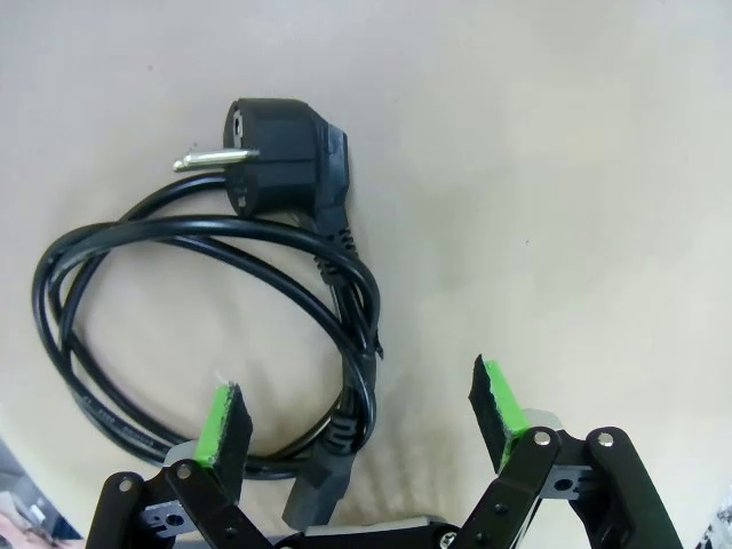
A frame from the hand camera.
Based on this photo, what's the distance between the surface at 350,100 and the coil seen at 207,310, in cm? 10.2
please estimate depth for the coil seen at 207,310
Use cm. 16.5
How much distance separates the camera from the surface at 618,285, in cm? 17.5
